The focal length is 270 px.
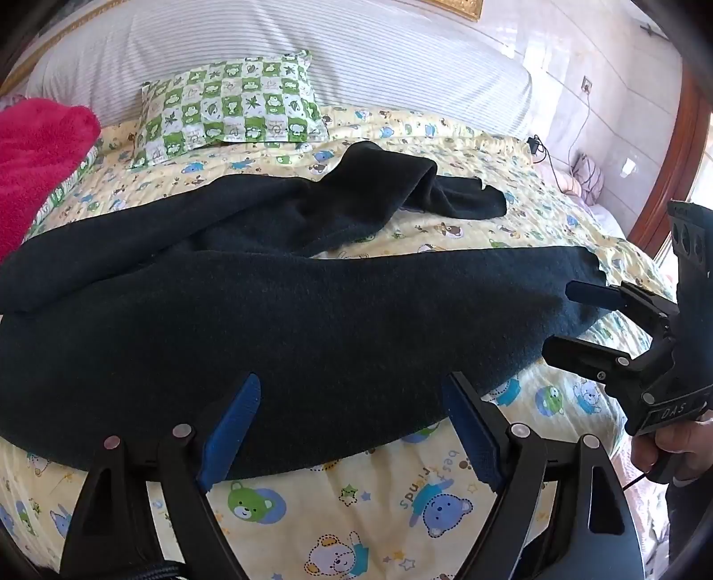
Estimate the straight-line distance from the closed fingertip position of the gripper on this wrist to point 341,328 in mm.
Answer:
37

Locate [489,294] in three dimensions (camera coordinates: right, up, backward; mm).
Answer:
(104, 4, -189)

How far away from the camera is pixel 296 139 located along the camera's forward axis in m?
0.403

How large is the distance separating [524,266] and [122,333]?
0.329m

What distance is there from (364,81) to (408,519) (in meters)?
0.685

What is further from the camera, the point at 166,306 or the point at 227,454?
the point at 166,306

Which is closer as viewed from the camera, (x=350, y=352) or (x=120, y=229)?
(x=350, y=352)

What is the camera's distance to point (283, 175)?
0.333m

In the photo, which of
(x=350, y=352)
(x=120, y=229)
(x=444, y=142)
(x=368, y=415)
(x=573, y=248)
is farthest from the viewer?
(x=444, y=142)

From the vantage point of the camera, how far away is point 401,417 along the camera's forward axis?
133 millimetres

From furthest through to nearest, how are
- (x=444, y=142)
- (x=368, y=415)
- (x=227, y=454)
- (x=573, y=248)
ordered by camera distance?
(x=444, y=142) > (x=573, y=248) > (x=368, y=415) > (x=227, y=454)

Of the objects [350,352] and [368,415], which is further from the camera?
[350,352]

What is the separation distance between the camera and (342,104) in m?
0.485

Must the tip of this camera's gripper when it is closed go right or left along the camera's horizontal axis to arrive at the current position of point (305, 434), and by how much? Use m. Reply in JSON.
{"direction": "left", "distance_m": 0.022}

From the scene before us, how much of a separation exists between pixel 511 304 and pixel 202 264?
0.737ft

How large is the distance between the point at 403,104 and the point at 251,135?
36.1cm

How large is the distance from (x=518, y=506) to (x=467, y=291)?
165mm

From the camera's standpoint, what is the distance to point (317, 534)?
0.103 metres

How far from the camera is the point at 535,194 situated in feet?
1.322

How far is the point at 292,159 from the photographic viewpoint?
37.3 centimetres

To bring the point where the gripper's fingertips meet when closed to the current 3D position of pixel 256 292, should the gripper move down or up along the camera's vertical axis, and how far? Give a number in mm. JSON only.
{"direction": "up", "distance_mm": 40}

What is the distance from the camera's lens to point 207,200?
218 millimetres

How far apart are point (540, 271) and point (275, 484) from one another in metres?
0.273

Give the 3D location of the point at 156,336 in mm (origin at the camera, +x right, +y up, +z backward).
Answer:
(-120, -22, -138)

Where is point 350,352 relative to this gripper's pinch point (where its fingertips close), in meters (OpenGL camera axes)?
(0.000, 0.006, -0.022)

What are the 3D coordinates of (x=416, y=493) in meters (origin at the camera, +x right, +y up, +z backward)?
(0.036, -0.106, -0.121)

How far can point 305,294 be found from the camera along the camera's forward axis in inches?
6.84
